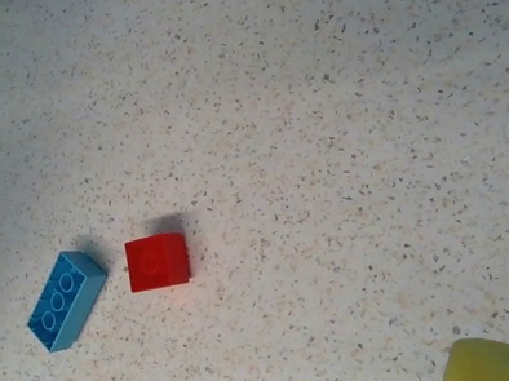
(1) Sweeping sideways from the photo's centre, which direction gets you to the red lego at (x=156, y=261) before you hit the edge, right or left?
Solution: Left.
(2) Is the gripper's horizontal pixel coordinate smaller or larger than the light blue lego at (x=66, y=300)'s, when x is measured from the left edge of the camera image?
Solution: Larger.
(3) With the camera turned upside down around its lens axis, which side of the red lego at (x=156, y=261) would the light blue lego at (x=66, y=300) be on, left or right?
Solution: Right.
